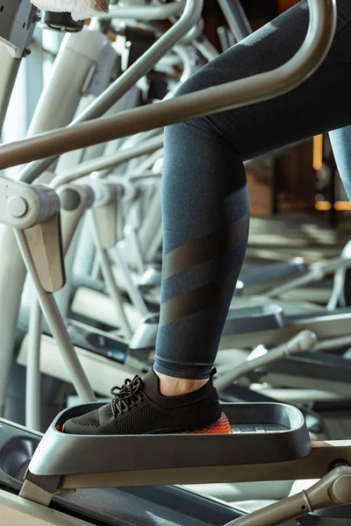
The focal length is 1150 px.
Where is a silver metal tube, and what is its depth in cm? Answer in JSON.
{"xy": [57, 325], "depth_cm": 205.2}
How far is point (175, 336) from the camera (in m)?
1.597
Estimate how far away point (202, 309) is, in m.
1.592
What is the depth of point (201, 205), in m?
1.581
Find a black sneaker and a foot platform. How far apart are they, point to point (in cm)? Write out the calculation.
Black sneaker: at (153, 411), depth ≈ 164.0 cm
Foot platform: at (168, 453), depth ≈ 162.3 cm
Difference in the image plane ≈ 6.1 cm
Depth difference = 164.0 − 162.3 = 1.7 cm
Distance = √(difference in the image plane² + depth difference²) = √(6.1² + 1.7²) = 6.3 cm
